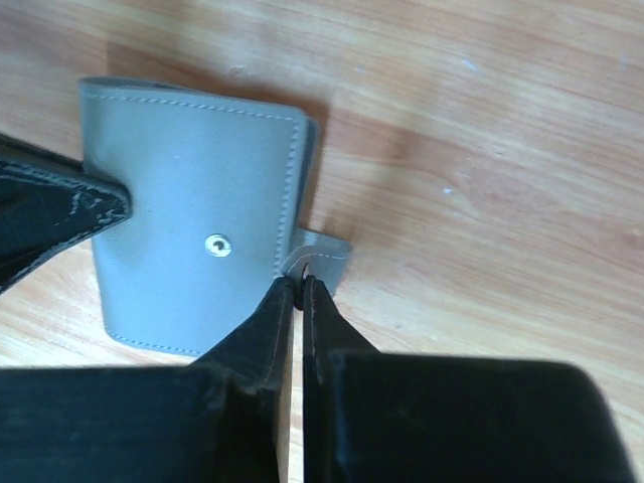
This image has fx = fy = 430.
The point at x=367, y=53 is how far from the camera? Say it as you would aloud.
Fourteen centimetres

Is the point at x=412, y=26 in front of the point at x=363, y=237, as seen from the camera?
Yes

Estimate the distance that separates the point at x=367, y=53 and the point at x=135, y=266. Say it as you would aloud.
Twelve centimetres

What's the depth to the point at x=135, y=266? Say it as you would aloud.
Seventeen centimetres

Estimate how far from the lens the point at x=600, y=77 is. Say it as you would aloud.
Thirteen centimetres

